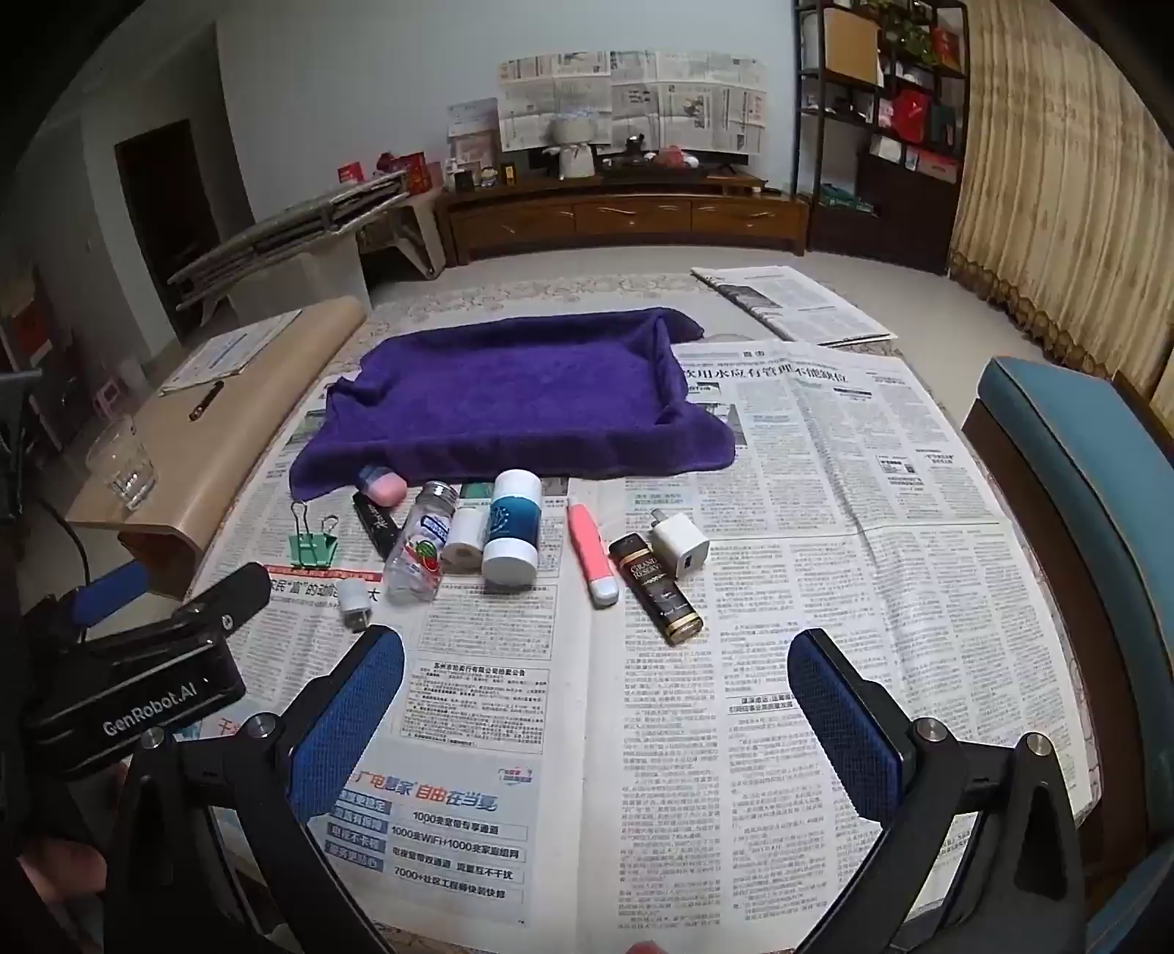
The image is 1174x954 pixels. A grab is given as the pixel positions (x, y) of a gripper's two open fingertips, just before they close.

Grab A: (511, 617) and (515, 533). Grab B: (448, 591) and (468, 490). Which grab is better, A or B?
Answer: B

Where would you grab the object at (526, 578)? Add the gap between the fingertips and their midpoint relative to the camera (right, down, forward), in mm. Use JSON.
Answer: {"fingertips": [[455, 575], [473, 490]], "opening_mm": 78, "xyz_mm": [-95, 20, 316]}

